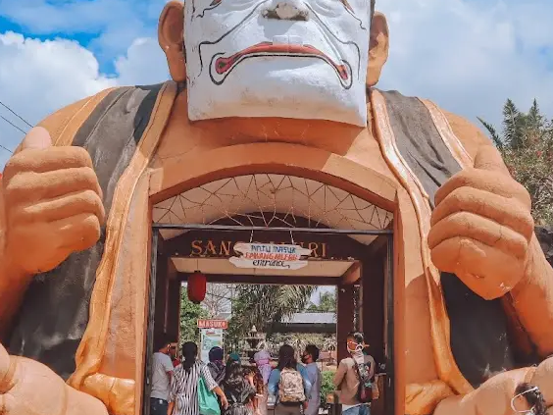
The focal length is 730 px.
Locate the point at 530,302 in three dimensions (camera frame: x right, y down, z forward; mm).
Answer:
(1912, 714, 5485)

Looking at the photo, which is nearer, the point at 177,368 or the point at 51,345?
the point at 51,345

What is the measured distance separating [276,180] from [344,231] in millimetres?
851

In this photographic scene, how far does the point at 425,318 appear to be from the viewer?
5715 mm

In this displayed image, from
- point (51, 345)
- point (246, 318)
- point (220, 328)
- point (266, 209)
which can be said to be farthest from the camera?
point (246, 318)

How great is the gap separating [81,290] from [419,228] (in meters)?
2.69

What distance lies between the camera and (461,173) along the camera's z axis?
4.86 meters

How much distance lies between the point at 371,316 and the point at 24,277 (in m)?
4.57

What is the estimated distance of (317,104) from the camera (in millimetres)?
5856

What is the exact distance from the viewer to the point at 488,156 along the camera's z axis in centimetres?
581

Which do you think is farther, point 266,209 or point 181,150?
point 266,209

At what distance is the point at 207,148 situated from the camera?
6363 millimetres

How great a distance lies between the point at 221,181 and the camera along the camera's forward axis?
22.2 ft

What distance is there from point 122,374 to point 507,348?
2951 mm

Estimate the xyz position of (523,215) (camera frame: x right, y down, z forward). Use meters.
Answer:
(1.61, 0.05, 4.76)

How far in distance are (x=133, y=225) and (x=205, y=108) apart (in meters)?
1.13

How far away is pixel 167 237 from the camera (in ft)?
28.2

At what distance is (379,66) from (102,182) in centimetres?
283

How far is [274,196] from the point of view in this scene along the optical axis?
729 cm

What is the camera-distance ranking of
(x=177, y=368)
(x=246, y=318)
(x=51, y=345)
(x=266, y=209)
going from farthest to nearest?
(x=246, y=318) → (x=266, y=209) → (x=177, y=368) → (x=51, y=345)

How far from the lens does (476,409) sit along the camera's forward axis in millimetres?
4853

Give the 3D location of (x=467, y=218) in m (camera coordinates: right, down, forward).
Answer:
(1.23, 0.07, 4.70)

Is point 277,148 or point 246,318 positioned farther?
point 246,318
